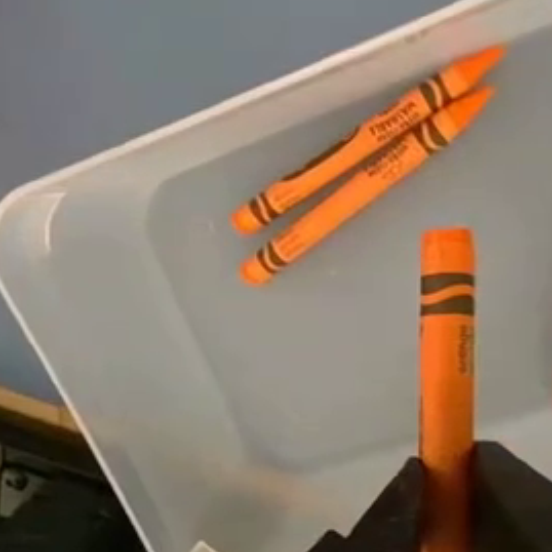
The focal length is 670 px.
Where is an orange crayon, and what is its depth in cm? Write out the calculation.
Pixel: (452, 83)
Endpoints: (236, 224), (503, 48)
Size in the image = √((503 - 236)² + (224 - 48)²) = 320 px
True size ≈ 9.2 cm
Depth = focal length × true size / size in the image = 670 × 9.2 / 320 = 19.3 cm
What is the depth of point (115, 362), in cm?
19.1
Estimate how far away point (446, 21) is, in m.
0.128
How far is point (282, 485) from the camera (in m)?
0.245
